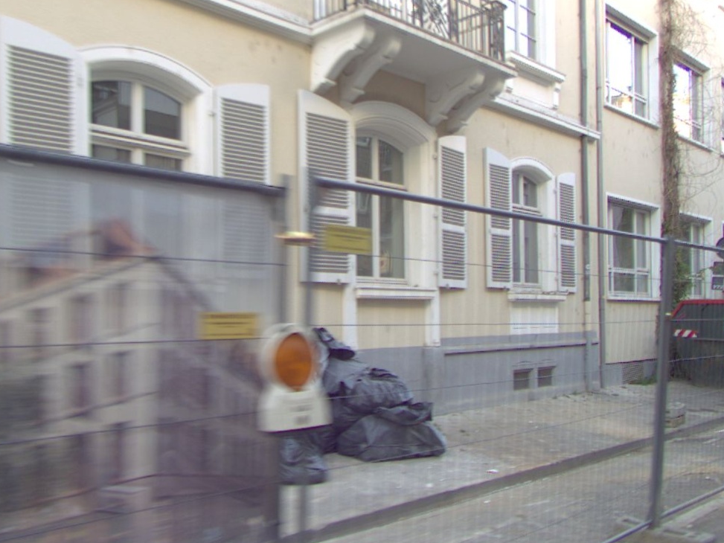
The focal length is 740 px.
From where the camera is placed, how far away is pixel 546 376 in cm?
1387

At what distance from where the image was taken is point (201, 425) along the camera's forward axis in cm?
673

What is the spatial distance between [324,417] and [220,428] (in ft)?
4.70

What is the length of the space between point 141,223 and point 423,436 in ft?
20.7

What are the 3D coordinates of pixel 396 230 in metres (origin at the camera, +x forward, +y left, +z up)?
(11.50, -0.49, 0.59)

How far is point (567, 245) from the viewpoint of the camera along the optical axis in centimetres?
1450

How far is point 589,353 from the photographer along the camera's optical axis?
15.1 metres

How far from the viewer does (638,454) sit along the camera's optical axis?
8.77 meters

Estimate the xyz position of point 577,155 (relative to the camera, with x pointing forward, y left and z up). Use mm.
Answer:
(15093, -3971, 2090)

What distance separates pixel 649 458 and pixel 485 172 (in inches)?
207

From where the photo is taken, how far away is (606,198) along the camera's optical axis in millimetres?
16107

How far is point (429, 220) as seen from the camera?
11.2 m

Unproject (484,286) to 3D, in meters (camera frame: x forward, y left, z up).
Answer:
(12.31, -1.89, -0.25)

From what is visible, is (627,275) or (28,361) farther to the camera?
(627,275)

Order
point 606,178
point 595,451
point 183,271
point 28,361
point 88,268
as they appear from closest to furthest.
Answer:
point 28,361
point 88,268
point 183,271
point 595,451
point 606,178

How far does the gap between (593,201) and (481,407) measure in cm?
565

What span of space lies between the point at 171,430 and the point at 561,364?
30.3 feet

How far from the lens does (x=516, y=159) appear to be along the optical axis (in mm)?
13281

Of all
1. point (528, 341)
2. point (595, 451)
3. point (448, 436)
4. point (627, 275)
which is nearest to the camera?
point (448, 436)

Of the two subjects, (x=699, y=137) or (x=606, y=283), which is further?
(x=699, y=137)

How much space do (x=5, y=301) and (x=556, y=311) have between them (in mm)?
13054

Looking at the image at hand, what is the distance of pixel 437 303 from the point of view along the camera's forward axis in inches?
441

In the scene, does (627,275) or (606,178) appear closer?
(606,178)
